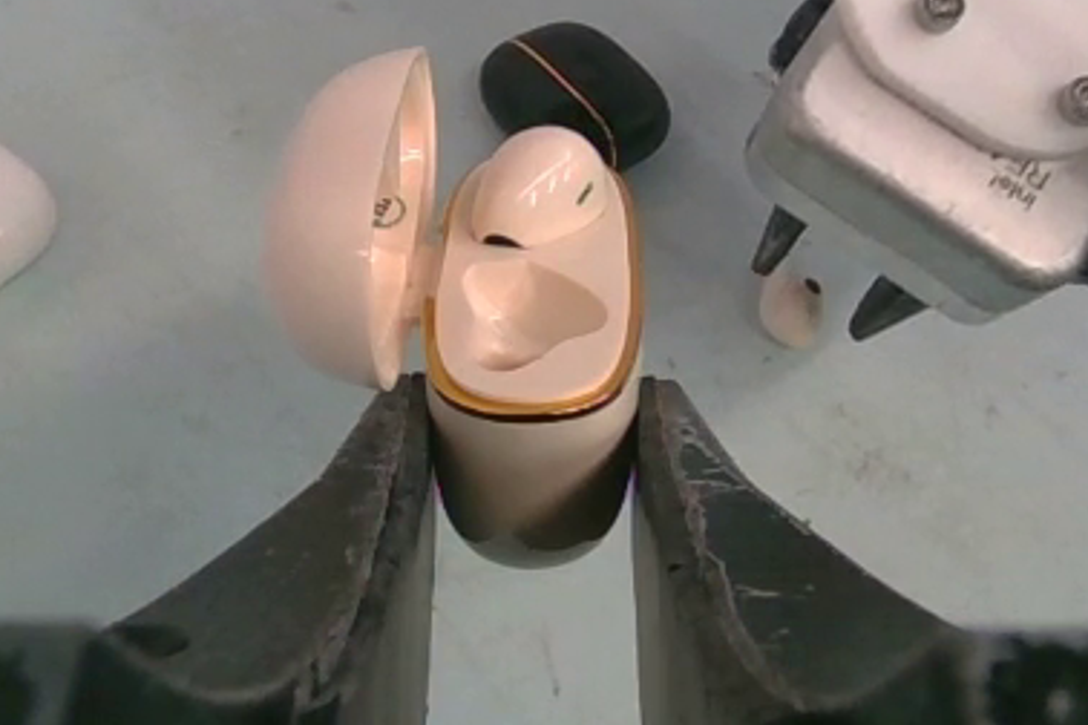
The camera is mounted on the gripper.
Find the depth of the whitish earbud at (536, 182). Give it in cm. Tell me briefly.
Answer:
Estimated at 13.9 centimetres.
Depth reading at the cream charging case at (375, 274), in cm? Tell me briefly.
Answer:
Estimated at 11.7 centimetres.
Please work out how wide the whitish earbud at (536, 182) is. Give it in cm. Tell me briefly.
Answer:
Somewhere near 1.5 centimetres.
